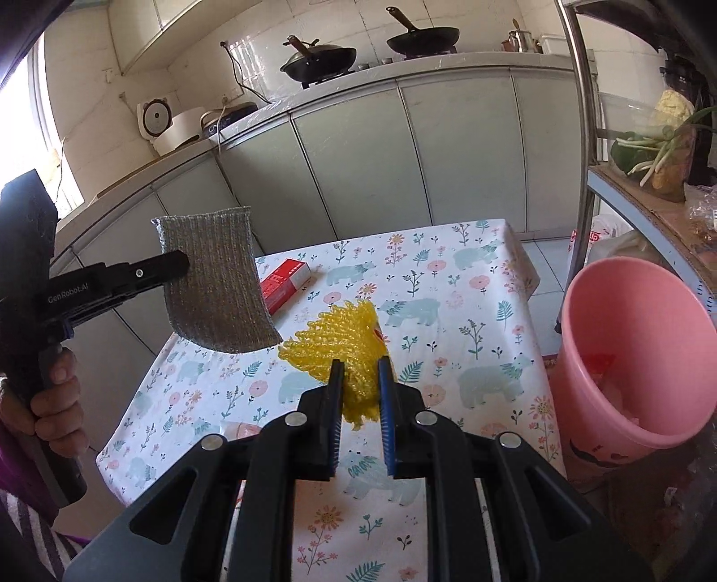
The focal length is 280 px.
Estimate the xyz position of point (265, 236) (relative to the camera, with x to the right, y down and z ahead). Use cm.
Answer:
(-43.2, -27.4, 120.3)

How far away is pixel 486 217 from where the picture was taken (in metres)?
0.981

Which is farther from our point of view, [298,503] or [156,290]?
[156,290]

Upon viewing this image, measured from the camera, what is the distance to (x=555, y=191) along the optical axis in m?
0.822

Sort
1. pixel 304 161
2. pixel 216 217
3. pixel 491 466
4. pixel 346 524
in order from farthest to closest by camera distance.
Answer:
pixel 304 161
pixel 216 217
pixel 346 524
pixel 491 466

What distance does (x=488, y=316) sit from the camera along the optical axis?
0.246m

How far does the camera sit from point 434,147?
0.837 m

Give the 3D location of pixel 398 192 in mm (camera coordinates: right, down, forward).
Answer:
(145, -390, 979)

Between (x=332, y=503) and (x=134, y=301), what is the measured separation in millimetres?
770

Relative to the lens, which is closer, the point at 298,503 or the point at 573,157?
the point at 298,503

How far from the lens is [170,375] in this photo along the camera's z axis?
1.039 ft

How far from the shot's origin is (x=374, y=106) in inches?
30.25

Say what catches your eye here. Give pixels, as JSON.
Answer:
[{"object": "pink bin", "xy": [628, 358]}, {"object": "yellow net", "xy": [341, 340]}]

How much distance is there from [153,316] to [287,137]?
77.4 centimetres

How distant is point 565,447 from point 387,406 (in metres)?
0.282

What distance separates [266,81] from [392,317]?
161.7 centimetres

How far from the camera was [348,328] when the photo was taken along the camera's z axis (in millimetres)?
145

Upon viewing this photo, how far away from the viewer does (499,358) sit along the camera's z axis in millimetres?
209
